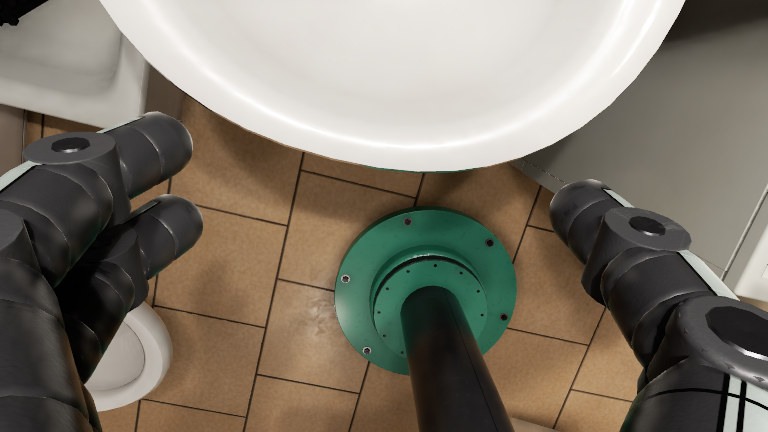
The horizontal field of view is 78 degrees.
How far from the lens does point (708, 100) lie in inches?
25.11

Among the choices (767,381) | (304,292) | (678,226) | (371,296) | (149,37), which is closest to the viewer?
(767,381)

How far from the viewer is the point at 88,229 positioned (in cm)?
8.6

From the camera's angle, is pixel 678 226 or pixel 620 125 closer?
pixel 678 226

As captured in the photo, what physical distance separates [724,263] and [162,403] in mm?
1561

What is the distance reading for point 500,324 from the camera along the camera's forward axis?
1442 millimetres

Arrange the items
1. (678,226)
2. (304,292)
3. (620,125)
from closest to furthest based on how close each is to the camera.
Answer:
(678,226)
(620,125)
(304,292)

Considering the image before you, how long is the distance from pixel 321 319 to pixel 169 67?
1125 millimetres

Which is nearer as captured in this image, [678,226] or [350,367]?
[678,226]

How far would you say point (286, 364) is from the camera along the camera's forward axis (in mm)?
1499

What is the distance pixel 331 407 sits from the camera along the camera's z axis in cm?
155.5

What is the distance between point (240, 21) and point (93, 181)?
45.2 centimetres

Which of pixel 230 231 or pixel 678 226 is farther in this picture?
pixel 230 231

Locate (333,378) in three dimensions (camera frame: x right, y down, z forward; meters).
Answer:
(-0.161, 0.518, 1.523)

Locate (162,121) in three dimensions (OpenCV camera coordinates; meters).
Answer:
(-0.052, -0.022, 0.112)

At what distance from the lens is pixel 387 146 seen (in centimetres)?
45.8

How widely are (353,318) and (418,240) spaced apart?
0.306 meters

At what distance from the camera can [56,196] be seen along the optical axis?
0.267 feet

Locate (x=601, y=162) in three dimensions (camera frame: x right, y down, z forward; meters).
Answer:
(0.392, -0.096, 0.861)

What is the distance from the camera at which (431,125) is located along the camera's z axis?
0.465 meters

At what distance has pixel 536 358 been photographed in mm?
1538

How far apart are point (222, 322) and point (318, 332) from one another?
0.953ft

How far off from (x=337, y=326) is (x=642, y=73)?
1055 millimetres
